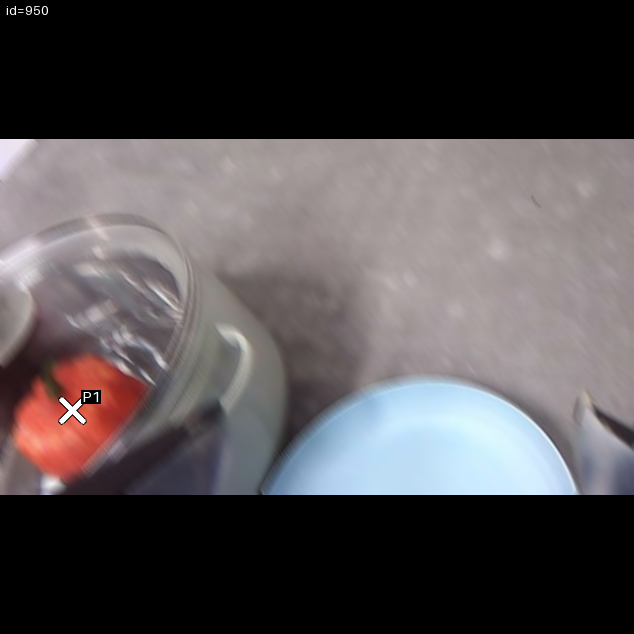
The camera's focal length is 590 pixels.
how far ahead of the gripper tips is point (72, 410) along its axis About 19.7 centimetres.
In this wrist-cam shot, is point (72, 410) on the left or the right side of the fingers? Left.
